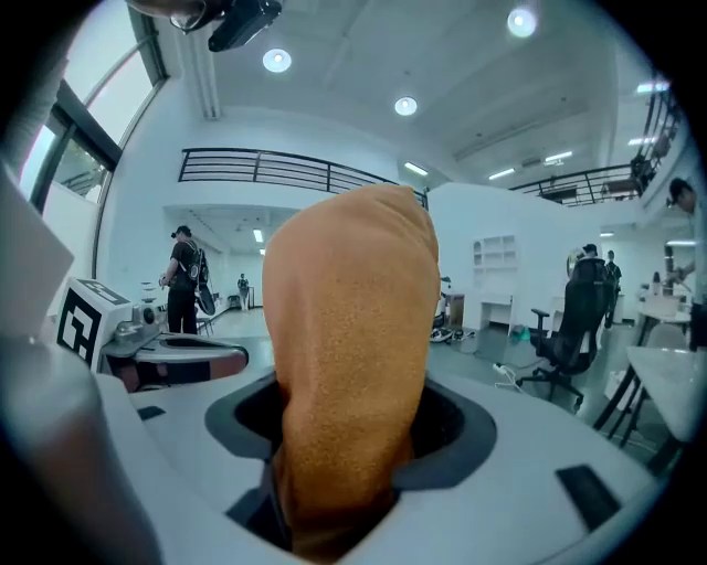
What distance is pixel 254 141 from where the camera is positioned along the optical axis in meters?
2.536

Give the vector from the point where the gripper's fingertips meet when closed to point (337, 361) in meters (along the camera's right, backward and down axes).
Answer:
(-0.004, -0.028, 0.012)

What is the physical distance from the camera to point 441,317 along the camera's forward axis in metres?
3.251

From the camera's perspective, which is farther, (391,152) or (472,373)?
(391,152)

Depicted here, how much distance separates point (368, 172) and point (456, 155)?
185.48 inches

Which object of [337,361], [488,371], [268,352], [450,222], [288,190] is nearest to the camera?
[337,361]

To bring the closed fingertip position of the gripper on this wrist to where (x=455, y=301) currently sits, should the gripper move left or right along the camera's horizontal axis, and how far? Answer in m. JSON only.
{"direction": "right", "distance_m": 2.320}

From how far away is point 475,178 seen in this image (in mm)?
5807

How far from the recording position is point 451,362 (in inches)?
67.54

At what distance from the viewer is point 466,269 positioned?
10.972ft

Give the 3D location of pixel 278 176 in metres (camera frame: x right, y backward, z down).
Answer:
(-1.368, -2.735, -2.116)

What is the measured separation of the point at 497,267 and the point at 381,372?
3930 millimetres

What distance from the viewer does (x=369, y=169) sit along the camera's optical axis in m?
3.729

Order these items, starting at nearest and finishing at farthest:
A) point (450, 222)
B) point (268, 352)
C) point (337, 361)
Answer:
1. point (337, 361)
2. point (268, 352)
3. point (450, 222)

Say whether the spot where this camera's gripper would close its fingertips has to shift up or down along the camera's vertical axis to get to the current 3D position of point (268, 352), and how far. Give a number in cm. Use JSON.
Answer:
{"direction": "down", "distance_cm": 89.0}

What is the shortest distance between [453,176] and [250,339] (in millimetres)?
8034

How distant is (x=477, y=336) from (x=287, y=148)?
5.223 m

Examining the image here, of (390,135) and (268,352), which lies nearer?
(268,352)

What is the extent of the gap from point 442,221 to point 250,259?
7.350 m

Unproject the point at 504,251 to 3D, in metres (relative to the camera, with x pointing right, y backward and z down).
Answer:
(3.021, -2.550, -0.679)

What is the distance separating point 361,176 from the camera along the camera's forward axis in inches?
139.74

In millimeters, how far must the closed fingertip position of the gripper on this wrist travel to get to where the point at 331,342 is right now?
30

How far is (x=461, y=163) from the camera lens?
5.226 meters

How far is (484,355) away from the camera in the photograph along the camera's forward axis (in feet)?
5.675

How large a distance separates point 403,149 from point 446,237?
2.945 meters

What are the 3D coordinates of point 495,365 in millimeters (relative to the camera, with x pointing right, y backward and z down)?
(1634, -1415, 903)
